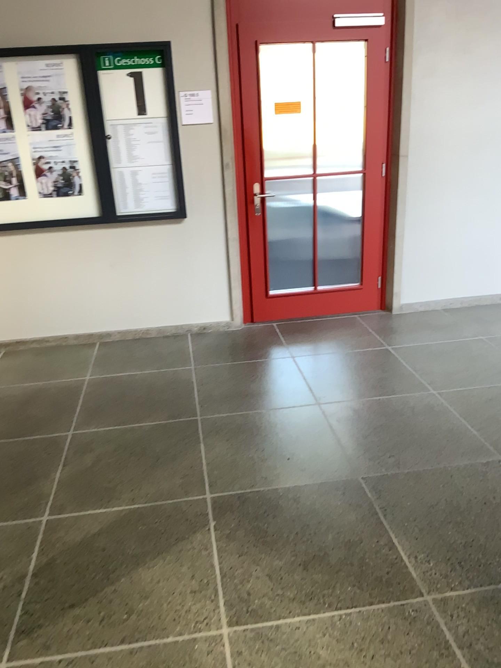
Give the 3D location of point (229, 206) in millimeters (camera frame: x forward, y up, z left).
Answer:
(4055, 914, 159)

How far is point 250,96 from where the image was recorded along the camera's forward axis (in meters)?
3.85

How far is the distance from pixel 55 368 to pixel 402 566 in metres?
2.65

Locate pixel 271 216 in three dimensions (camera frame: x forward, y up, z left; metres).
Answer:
(4.18, 0.86, -0.15)

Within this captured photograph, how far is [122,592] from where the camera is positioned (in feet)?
6.36

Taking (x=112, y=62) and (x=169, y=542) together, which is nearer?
(x=169, y=542)

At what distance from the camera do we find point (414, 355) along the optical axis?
12.2ft

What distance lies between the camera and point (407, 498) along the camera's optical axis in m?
2.34

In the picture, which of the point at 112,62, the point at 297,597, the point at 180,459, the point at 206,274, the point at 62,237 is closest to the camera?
the point at 297,597

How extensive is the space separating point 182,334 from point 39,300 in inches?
42.1

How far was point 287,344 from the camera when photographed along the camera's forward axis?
3996 mm

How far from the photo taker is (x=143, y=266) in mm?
4109

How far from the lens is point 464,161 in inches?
165

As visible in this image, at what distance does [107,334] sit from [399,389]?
7.24 ft

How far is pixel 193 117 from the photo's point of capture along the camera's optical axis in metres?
3.80

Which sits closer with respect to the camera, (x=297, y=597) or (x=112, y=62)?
(x=297, y=597)

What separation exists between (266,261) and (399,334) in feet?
3.73

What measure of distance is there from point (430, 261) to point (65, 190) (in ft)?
9.16

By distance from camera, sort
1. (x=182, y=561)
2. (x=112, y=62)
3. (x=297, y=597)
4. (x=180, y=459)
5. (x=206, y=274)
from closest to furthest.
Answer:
(x=297, y=597), (x=182, y=561), (x=180, y=459), (x=112, y=62), (x=206, y=274)

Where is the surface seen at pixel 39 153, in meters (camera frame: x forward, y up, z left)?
(3.74, 1.19, 1.42)

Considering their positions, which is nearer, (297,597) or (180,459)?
(297,597)

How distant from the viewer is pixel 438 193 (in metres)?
4.24

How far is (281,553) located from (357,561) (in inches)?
10.9
